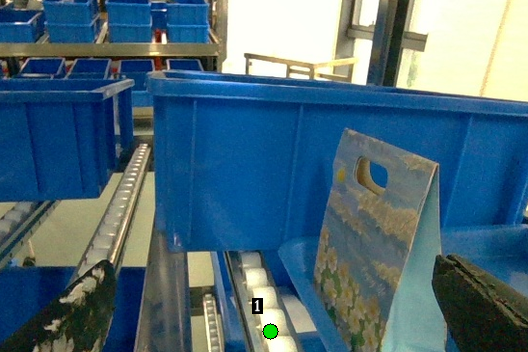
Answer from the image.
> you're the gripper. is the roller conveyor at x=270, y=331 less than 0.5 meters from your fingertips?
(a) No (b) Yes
(b) Yes
